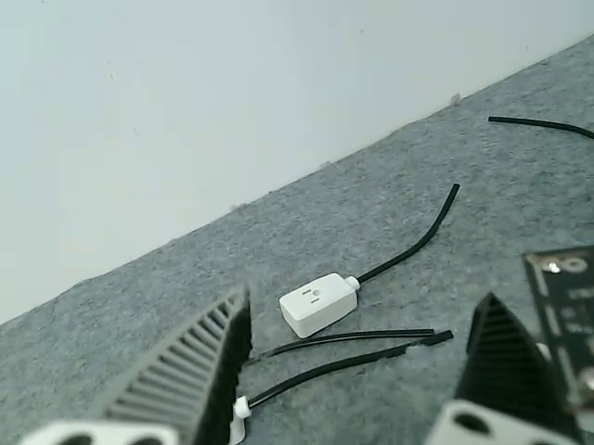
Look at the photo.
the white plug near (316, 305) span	59 mm
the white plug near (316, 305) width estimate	33 mm
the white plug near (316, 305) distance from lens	291 mm
